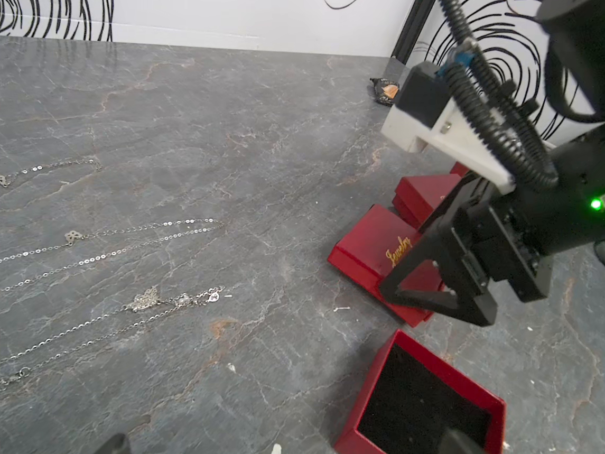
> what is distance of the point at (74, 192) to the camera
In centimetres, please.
28.3 cm
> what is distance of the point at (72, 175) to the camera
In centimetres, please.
29.5 cm
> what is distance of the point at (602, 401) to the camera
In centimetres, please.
30.4 cm
